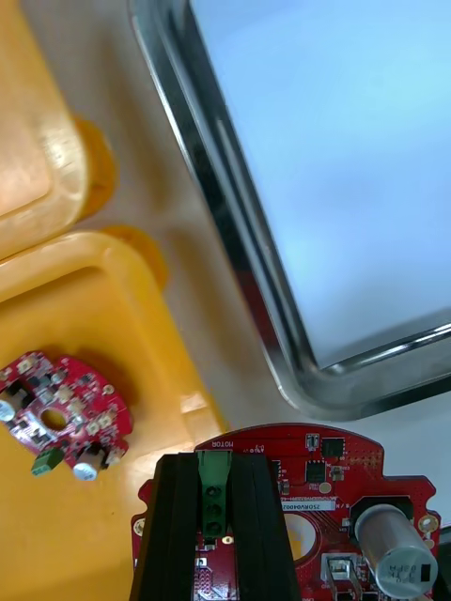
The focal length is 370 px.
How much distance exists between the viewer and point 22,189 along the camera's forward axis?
0.201 meters

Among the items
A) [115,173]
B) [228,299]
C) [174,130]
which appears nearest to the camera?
[174,130]

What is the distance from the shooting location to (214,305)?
0.723 ft

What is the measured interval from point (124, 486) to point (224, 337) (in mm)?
136

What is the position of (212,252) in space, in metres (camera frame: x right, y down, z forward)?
(-0.002, -0.022, 0.211)

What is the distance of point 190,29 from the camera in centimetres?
17.3

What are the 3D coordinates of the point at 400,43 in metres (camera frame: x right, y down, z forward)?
(0.089, -0.120, 0.177)

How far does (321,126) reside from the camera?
0.189 m

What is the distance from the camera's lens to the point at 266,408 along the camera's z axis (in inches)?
9.52

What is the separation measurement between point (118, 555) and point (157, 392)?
15.2 centimetres

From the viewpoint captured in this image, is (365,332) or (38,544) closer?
(365,332)

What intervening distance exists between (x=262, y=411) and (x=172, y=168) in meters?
0.161

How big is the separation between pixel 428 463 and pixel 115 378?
224 millimetres

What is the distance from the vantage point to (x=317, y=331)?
0.222 m

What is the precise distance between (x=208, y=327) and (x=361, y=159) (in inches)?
4.97

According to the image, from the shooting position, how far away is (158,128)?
19.1 centimetres

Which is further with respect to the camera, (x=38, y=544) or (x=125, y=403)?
(x=38, y=544)

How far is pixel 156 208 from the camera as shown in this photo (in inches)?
8.02

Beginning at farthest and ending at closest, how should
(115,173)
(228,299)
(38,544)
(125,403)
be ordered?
(38,544) → (125,403) → (228,299) → (115,173)

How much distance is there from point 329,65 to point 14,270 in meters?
0.187

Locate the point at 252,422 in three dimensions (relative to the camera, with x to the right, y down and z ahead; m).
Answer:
(0.024, 0.087, 0.246)

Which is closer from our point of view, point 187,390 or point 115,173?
point 115,173

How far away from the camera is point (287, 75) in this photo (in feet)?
0.596
